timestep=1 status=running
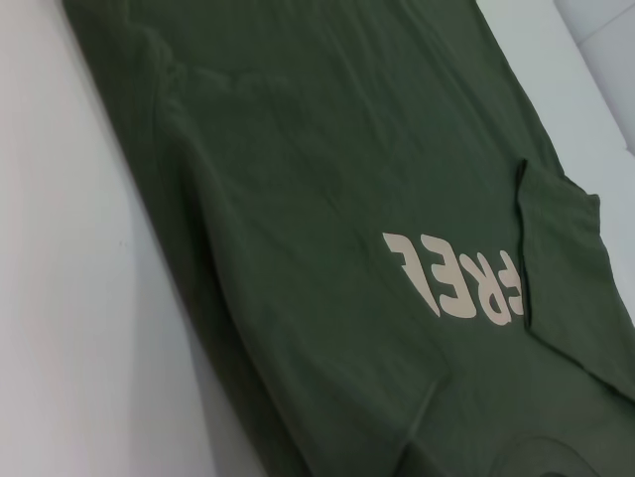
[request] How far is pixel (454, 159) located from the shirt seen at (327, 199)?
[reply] That's roughly 16.4 cm.
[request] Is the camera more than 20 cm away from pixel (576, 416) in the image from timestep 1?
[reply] Yes.
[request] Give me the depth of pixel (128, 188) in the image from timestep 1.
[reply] Depth: 23.5 cm.
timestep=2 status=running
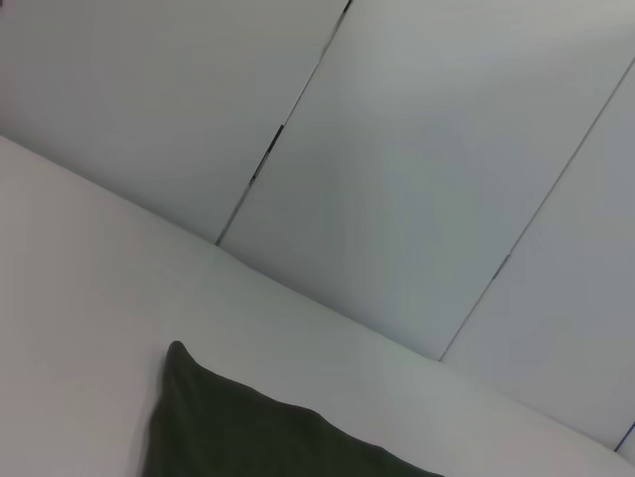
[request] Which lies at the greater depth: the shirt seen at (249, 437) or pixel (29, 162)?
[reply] pixel (29, 162)
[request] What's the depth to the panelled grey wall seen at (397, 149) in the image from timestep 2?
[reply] 83.9 cm or so.
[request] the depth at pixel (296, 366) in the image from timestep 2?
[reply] 60.4 cm.
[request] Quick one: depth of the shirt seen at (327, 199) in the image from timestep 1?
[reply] The shirt seen at (327, 199) in the image from timestep 1 sits about 31.6 cm away.
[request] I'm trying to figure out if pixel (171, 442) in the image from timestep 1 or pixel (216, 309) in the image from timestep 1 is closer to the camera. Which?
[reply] Pixel (171, 442) in the image from timestep 1 is closer.
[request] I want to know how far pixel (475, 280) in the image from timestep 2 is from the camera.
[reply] 89.4 cm, roughly.
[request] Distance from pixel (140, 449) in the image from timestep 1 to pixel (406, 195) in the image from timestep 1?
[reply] I get 23.4 cm.
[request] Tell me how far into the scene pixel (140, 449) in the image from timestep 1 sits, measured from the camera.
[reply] Close to 19.1 cm.
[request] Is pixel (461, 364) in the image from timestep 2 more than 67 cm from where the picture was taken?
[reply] Yes.
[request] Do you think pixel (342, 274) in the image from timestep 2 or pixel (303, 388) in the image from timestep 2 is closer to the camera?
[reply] Pixel (303, 388) in the image from timestep 2 is the nearer one.
